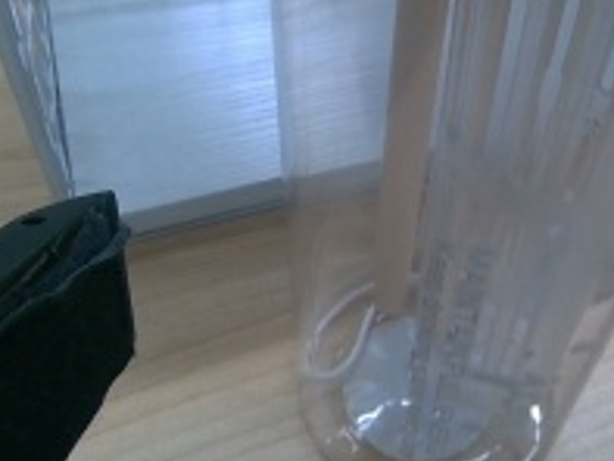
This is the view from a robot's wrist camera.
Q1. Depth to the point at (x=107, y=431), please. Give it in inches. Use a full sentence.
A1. Relative to the camera, the point at (x=107, y=431) sits at a depth of 7.3 inches.

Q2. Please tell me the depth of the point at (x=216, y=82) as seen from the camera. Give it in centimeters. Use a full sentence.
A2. From where the picture was taken, the point at (x=216, y=82) is about 26.7 centimeters away.

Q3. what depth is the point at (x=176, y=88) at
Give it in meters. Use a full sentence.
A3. The distance between the lens and the point at (x=176, y=88) is 0.264 meters.

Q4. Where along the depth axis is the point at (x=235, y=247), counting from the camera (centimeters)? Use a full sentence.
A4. Along the camera's viewing axis, the point at (x=235, y=247) is 22.4 centimeters out.

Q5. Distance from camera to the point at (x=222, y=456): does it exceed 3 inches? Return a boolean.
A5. True

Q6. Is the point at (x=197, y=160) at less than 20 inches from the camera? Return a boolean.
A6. True

